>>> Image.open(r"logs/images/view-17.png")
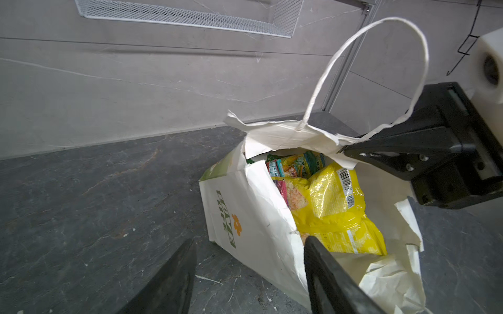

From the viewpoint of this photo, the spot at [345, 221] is 219 millimeters away.
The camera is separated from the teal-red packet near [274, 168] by 289 millimeters.
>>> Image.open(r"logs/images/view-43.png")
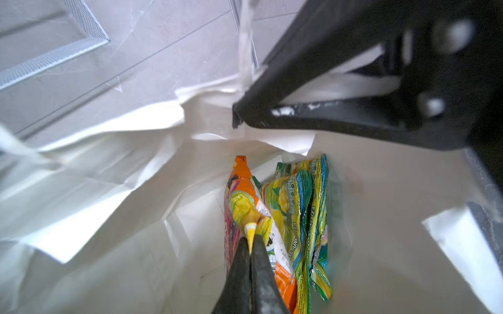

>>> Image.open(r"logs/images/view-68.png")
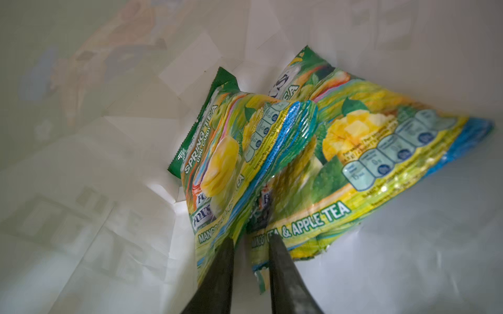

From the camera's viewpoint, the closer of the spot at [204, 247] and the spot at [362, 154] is the spot at [362, 154].
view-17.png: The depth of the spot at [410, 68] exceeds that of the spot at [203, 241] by 282 millimeters.
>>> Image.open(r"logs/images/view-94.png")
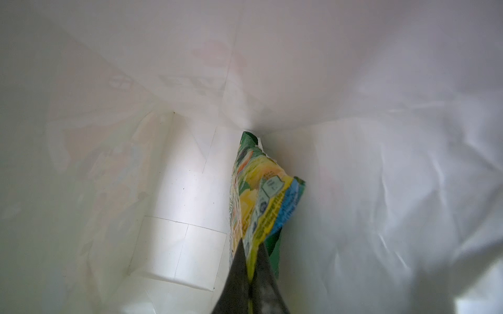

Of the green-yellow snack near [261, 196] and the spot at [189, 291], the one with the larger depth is the spot at [189, 291].
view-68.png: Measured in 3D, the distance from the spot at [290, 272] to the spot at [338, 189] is 43 millimeters.
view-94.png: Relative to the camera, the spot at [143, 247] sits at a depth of 236 millimeters.
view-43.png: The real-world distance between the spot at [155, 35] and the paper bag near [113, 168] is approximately 495 millimeters.
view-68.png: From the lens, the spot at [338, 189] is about 87 millimeters away.
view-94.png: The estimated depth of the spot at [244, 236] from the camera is 85 millimeters.
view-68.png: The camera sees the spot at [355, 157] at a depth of 86 millimeters.
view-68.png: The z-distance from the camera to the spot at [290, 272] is 68 millimeters.
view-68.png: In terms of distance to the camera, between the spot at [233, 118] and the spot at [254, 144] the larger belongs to the spot at [233, 118].
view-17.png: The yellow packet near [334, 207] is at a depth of 225 millimeters.
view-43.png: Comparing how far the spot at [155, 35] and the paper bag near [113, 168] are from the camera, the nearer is the paper bag near [113, 168].
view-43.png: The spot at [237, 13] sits 604 millimeters from the camera.
